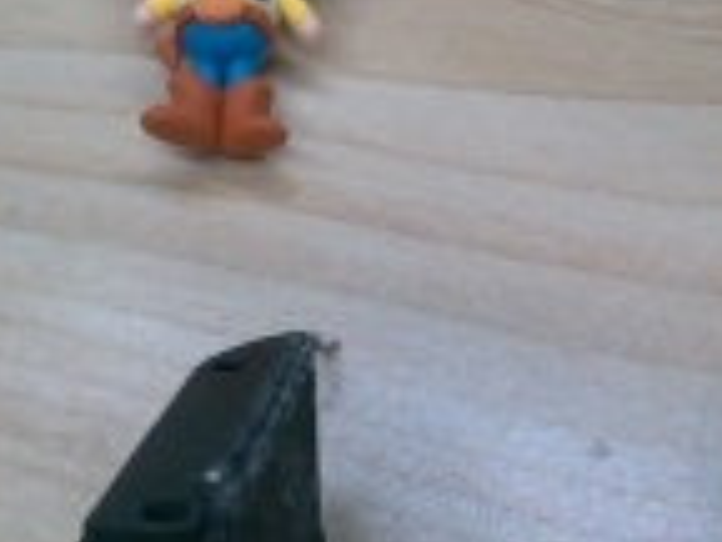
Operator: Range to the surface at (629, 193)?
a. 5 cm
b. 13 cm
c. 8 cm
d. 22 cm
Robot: b
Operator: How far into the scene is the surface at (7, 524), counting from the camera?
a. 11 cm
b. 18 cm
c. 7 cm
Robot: a
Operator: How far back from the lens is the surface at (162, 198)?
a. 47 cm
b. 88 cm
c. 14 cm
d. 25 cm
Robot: c
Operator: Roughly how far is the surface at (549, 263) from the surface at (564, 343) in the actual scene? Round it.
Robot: 1 cm
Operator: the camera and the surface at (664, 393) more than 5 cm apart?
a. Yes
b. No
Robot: a
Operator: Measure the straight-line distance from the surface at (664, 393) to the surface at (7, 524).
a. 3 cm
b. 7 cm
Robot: b
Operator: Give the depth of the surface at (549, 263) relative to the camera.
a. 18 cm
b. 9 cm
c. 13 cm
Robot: c
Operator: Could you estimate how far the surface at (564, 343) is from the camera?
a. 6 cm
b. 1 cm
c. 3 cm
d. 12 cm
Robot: d
